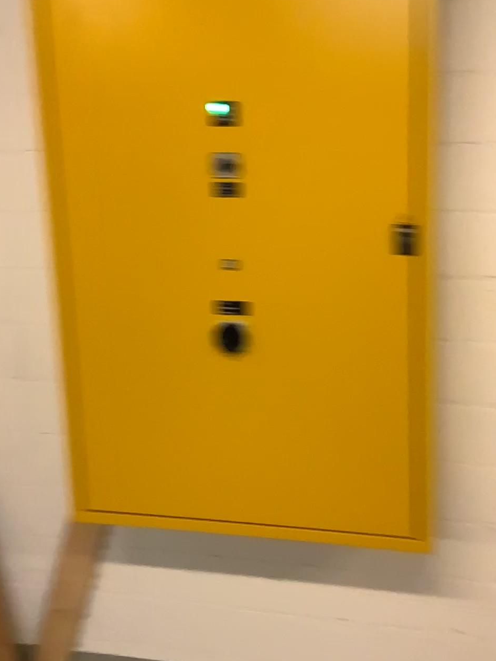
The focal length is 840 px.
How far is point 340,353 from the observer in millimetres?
1679

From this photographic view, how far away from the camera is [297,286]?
65.5 inches

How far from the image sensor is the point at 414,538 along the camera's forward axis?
6.67ft

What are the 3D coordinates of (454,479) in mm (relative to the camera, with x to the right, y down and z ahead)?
(493, 354, 2023)

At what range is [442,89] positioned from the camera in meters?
1.80

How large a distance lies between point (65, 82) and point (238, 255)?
0.49 metres

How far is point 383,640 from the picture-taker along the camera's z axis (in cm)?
218

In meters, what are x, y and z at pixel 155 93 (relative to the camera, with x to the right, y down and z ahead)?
(-0.18, -0.46, 1.62)

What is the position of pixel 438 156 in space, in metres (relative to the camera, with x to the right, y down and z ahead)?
(0.42, -0.39, 1.84)

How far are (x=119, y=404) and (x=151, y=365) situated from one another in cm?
12

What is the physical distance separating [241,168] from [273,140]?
3.2 inches

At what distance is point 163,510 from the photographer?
1.86 metres

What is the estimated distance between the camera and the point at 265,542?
2.12m

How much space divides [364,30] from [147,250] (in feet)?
1.99

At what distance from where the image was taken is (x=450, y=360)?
6.40ft

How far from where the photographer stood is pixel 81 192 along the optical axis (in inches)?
67.6

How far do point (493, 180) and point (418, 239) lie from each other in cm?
21

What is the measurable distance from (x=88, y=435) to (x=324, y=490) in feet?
1.74
